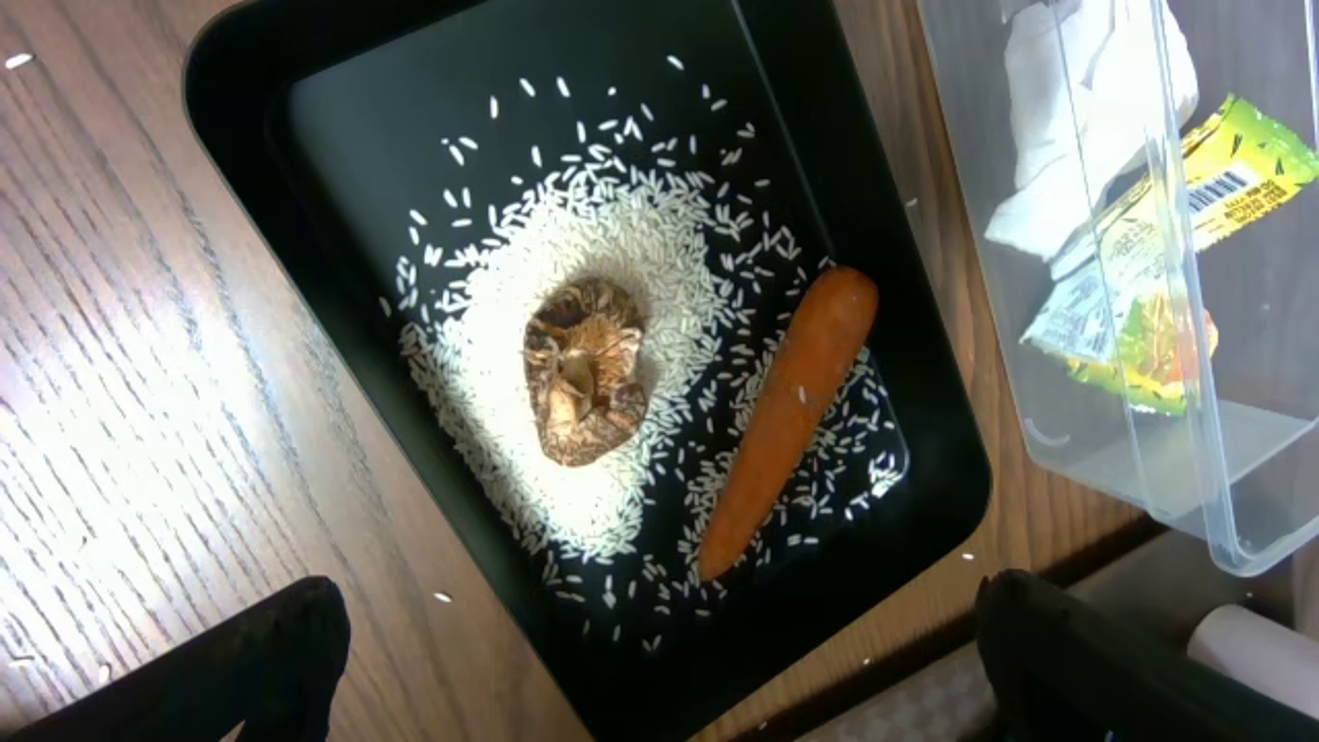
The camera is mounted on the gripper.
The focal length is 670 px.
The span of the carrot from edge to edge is 2.5 cm.
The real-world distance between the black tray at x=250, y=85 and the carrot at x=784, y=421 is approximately 20.5 cm.
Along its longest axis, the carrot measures 13.6 cm.
